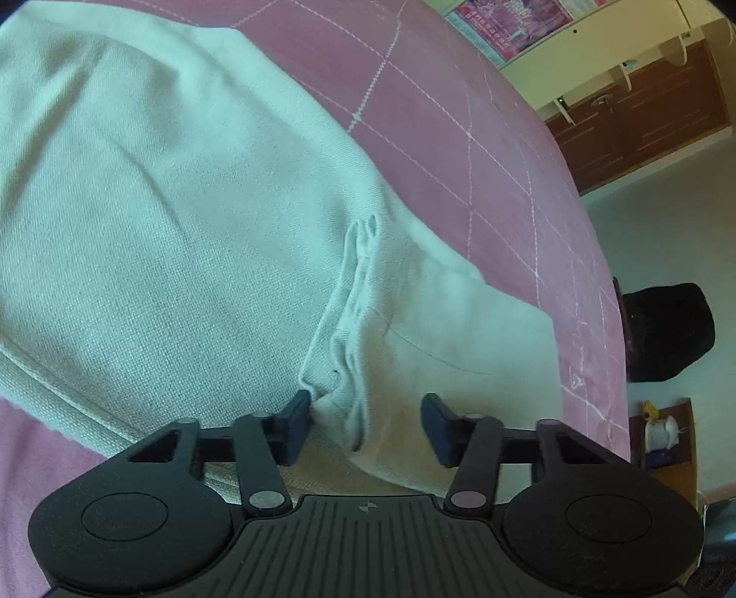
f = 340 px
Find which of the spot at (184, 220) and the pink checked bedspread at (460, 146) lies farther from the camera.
pink checked bedspread
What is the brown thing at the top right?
It is a brown panelled door.
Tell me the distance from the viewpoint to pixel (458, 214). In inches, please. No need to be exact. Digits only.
14
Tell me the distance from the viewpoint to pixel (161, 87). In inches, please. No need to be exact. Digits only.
6
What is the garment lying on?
It is lying on a pinkish-purple quilted cover with pale stitched lines.
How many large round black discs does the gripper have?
Two
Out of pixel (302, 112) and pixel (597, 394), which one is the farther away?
pixel (597, 394)
